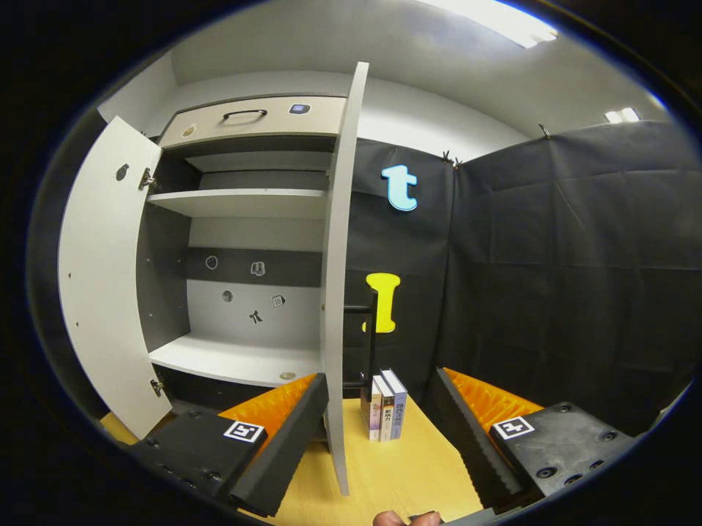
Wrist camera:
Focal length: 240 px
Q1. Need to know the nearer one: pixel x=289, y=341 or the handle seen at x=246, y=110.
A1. The handle seen at x=246, y=110

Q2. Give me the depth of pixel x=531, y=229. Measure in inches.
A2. Approx. 28.4 in

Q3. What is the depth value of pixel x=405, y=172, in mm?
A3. Approx. 1132 mm

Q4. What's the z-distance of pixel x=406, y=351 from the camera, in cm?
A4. Approx. 116.0 cm

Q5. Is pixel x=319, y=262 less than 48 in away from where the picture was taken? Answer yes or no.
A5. Yes

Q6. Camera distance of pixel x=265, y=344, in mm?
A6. Approx. 686 mm

